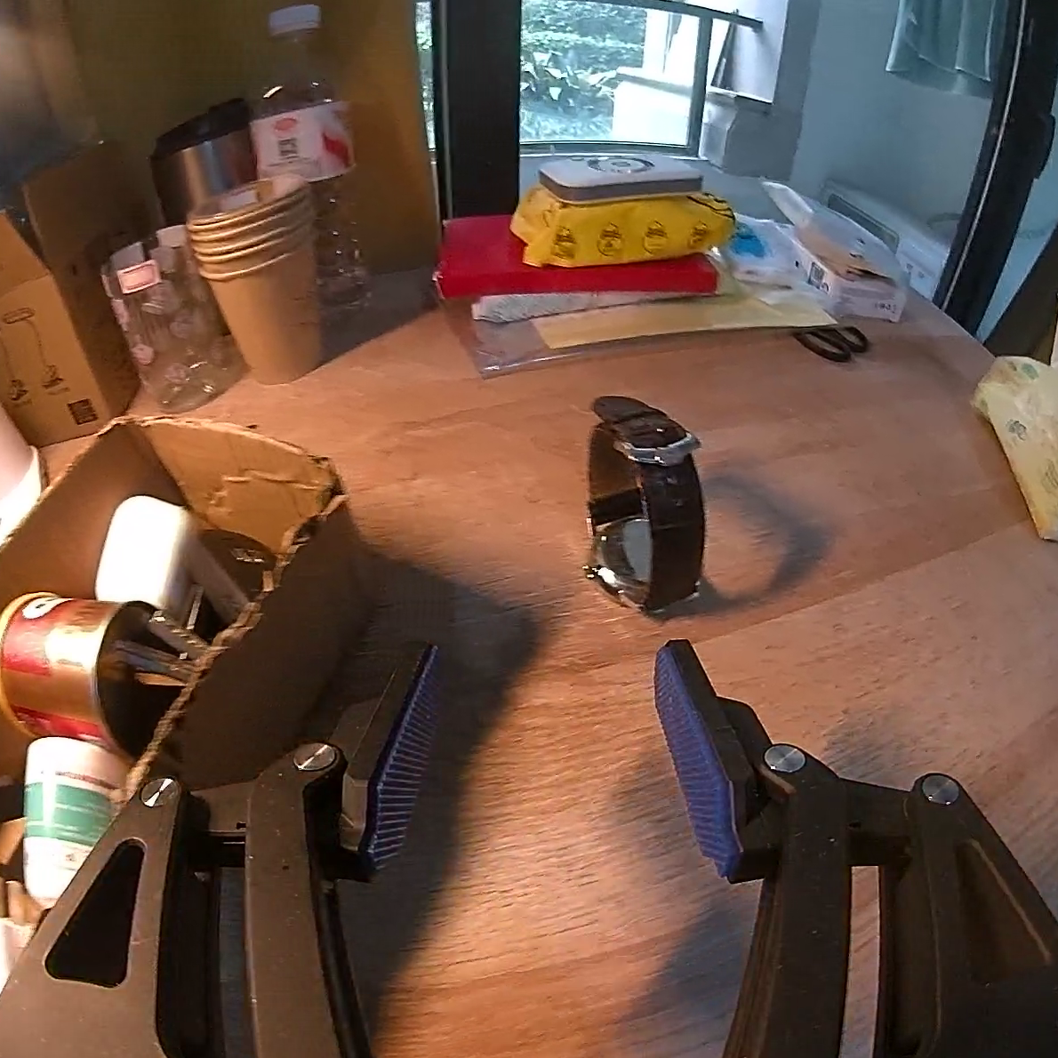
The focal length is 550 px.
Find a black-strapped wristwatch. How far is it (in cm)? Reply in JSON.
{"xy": [645, 506], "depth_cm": 16.8}
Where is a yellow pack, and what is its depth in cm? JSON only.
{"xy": [619, 239], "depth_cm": 30.2}
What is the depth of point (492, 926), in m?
0.126
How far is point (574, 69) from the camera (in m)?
1.745
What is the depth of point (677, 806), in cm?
15.2
